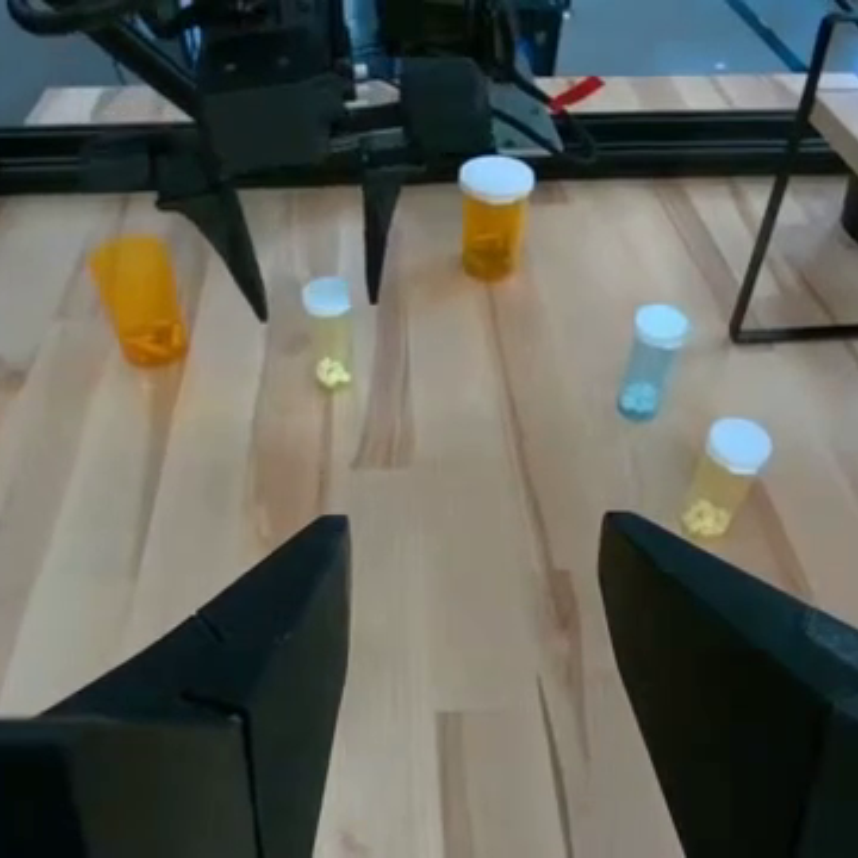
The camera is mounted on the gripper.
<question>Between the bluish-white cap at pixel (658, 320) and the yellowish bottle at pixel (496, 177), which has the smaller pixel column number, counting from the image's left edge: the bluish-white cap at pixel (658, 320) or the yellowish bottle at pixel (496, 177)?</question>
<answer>The yellowish bottle</answer>
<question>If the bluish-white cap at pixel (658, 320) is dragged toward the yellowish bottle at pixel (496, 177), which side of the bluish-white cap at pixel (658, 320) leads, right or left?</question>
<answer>Left</answer>
